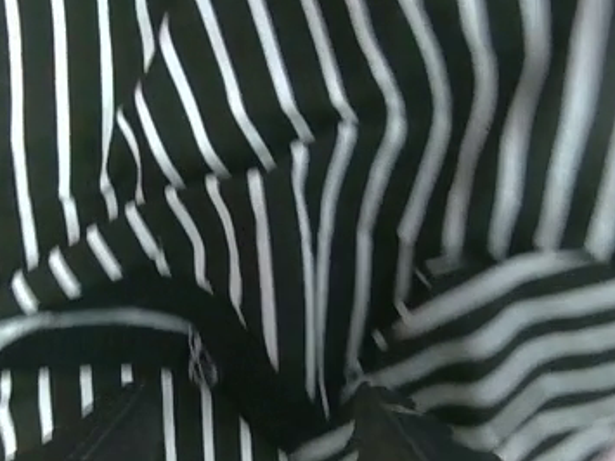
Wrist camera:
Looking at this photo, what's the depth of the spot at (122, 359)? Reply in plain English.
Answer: Looking through the camera, the spot at (122, 359) is about 15.0 cm away.
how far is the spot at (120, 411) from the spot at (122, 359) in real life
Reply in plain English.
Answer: From the spot at (122, 359) to the spot at (120, 411) it is 3.7 cm.
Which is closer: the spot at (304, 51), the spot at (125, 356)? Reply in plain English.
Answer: In this photo, of the spot at (304, 51) and the spot at (125, 356), the one closer to the camera is the spot at (304, 51).
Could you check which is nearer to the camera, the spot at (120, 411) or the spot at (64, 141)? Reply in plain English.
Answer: In the depth comparison of the spot at (120, 411) and the spot at (64, 141), the closer one is the spot at (120, 411).
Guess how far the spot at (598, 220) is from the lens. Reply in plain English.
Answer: From the viewpoint of this photo, the spot at (598, 220) is 13.2 cm away.
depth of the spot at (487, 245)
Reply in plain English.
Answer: The photo places the spot at (487, 245) at a depth of 13.6 cm.
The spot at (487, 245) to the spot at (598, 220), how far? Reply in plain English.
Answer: The distance of the spot at (487, 245) from the spot at (598, 220) is about 2.0 cm.
